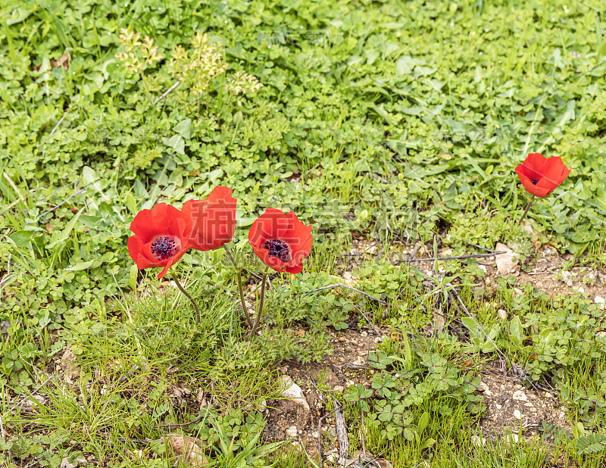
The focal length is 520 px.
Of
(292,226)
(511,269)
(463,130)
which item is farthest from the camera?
(463,130)

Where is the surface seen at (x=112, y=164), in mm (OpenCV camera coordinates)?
(-1220, -444, 3324)

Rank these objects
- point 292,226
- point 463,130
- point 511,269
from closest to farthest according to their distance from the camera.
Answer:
point 292,226 < point 511,269 < point 463,130

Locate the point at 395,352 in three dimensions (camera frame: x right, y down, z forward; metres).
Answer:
(0.46, 0.58, 2.55)

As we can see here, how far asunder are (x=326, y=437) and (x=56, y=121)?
266cm

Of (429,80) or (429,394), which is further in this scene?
(429,80)

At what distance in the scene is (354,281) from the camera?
2906 mm

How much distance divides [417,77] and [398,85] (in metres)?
0.18

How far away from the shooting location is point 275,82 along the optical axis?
3.69 metres

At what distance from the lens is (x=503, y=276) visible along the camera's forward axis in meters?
2.93

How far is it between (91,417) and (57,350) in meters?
0.46

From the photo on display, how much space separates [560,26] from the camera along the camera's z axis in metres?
4.28

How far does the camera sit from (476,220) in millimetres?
3135

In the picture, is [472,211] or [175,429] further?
[472,211]

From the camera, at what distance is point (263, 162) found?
3369 millimetres

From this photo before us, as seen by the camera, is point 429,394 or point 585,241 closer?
point 429,394

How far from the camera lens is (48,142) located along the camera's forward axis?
3303 mm

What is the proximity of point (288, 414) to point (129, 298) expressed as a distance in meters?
0.99

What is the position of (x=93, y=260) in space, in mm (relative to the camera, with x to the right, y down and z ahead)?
(-1121, 144, 2777)

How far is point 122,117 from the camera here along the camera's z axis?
3.40 m

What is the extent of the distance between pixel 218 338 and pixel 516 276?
5.62 ft

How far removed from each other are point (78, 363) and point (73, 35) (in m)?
2.58

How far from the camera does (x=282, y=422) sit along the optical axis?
2.32m
